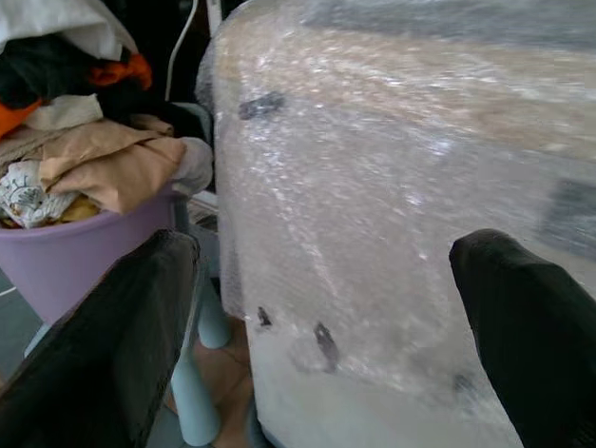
Query: Under 15 inches from the camera, the surface at (535, 93)?
Options: No | Yes
Result: Yes
Query: What's the camera's distance to the surface at (423, 263)?
Options: 11 inches | 31 inches | 19 inches | 53 inches
Result: 11 inches
Query: Check: the surface at (361, 383) nearer than 30 inches to camera?
Options: No | Yes
Result: Yes
Query: How far is the surface at (173, 146) from me, looking through this camera?
Options: 21 inches | 11 inches
Result: 21 inches
